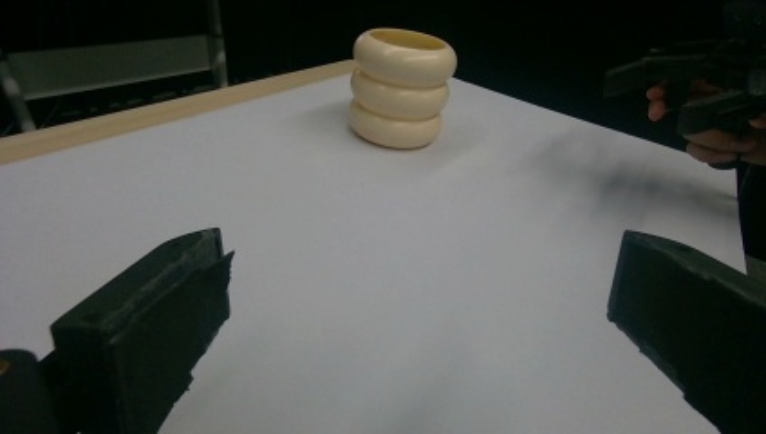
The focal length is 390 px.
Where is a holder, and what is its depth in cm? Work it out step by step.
Pixel: (403, 87)
Endpoints: (352, 84), (449, 94)
Apparent size = √((449 − 352)² + (94 − 84)²) = 98 px
Real size ≈ 9.7 cm
Depth = focal length × real size ÷ apparent size = 390 × 9.7 ÷ 98 = 38.6 cm
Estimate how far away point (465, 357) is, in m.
0.21
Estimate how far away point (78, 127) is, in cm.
39.9
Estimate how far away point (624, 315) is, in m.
0.08
